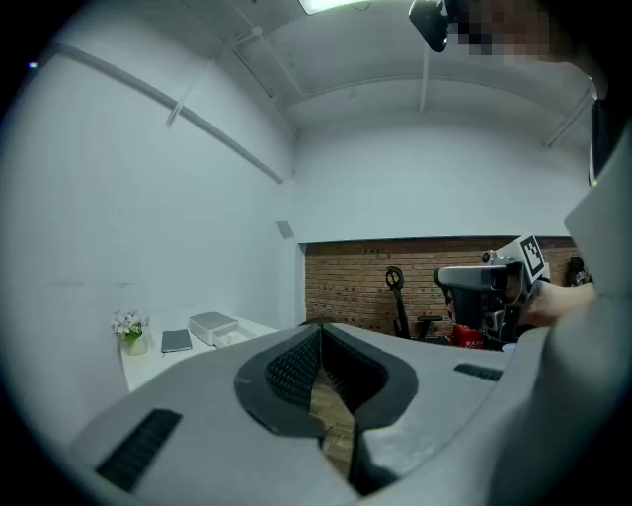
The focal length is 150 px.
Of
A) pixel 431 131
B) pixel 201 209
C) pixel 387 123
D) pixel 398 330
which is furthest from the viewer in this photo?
pixel 387 123

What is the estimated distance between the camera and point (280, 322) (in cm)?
161.5

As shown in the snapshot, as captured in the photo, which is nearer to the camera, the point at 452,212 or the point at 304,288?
the point at 452,212

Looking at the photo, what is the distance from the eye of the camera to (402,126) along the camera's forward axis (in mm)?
1366

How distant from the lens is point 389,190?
1.392m

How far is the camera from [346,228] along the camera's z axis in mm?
1523

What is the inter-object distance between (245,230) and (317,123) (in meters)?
1.861

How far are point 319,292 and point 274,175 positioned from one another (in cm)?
143.9

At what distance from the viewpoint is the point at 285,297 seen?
165.7 cm

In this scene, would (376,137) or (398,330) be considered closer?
(398,330)

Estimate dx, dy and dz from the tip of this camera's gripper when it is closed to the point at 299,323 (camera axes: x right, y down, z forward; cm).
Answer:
(-21.8, 79.7, 157.6)

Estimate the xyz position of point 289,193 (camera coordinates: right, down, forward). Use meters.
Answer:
(-0.311, -0.679, 1.613)

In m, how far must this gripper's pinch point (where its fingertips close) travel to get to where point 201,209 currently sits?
1.124

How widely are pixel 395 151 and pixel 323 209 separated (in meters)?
1.076

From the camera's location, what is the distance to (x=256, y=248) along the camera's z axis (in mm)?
1329

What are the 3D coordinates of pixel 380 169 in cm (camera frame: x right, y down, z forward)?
(69.3, -91.3, 143.7)

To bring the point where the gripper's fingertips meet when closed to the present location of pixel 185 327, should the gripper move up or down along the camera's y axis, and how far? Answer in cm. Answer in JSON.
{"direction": "down", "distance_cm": 40.6}

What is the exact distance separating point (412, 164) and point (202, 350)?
226.3 cm

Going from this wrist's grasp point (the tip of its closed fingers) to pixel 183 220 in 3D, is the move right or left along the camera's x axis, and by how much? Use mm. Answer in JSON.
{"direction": "left", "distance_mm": 827}

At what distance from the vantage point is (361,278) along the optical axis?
1577 millimetres

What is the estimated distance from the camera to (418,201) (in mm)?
1283

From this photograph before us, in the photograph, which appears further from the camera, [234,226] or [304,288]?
[304,288]

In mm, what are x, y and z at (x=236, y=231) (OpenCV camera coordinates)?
(-656, -172, 1123)

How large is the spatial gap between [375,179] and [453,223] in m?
0.917

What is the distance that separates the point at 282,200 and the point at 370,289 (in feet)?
4.552

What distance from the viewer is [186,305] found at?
2.356 feet

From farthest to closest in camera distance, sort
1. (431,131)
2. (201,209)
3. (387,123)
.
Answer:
(387,123) → (431,131) → (201,209)
